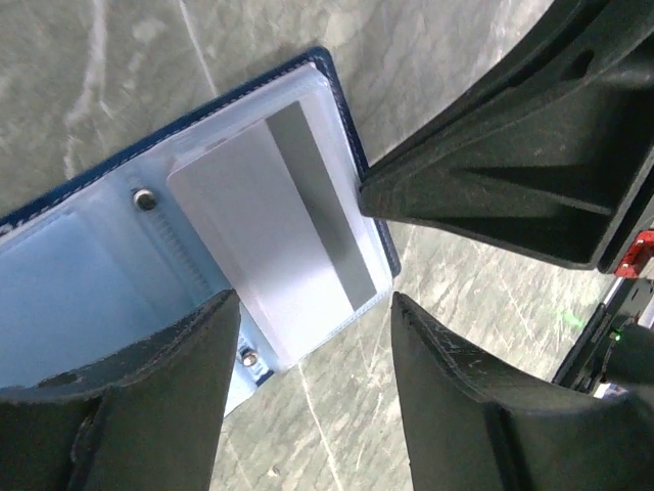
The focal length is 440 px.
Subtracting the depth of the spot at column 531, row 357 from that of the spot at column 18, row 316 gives -22.0 cm.
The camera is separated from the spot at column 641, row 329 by 39.9 cm.
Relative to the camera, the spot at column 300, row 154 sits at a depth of 14.9 cm.
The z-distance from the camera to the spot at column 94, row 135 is 12.2 cm.
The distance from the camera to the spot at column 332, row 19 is 15.7 cm.
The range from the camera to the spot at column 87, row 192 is 12.5 cm.
